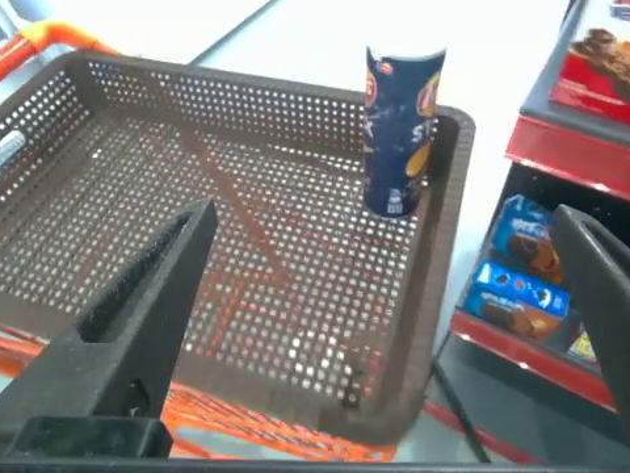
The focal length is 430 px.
closest to cam between the basket @ 126,197 and the can @ 398,132?
Answer: the can
Is pixel 236,314 nearer the camera than pixel 352,195, or is it the reverse?
Answer: pixel 236,314
camera to pixel 521,301 longer than camera to pixel 310,415? Return a boolean.
Answer: true
depth of pixel 513,187
No need to be exact.
Answer: 0.76 m
Is pixel 491,285 nearer to the camera than pixel 578,443, or the other way round?
Answer: pixel 491,285
Can you estimate how far the basket @ 126,197 is from the can @ 398,132? No need to be exact.
Answer: 0.34 m
